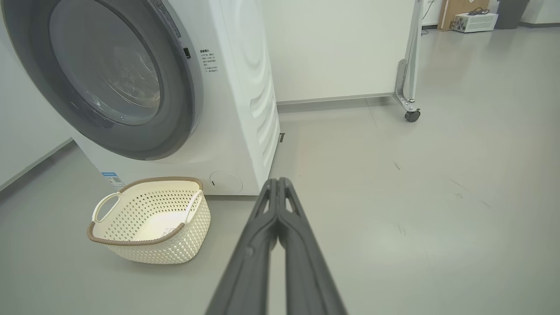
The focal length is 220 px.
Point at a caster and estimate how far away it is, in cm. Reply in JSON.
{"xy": [413, 115], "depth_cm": 96.9}
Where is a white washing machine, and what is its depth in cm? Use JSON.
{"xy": [160, 131], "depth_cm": 55.3}
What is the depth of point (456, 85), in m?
1.219
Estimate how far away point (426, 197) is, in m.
0.640
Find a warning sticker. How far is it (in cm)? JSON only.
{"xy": [115, 182], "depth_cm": 78.2}
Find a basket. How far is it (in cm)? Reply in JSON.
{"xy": [152, 228], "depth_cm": 70.3}
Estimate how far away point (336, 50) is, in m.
1.001
